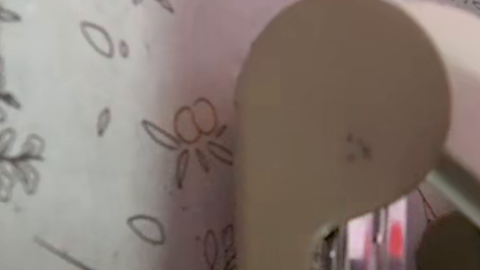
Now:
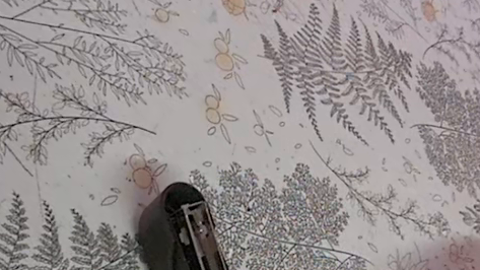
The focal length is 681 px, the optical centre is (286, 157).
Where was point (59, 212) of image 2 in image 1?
out of view
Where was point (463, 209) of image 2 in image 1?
out of view
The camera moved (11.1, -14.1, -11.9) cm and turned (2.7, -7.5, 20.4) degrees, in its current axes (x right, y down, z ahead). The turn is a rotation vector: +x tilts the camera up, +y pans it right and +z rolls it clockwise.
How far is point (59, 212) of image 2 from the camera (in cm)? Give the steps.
Same point in image 1: out of view, so can't triangulate
Depth: about 29.6 cm
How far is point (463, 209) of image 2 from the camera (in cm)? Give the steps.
Same point in image 1: out of view, so can't triangulate
Depth: about 50.4 cm
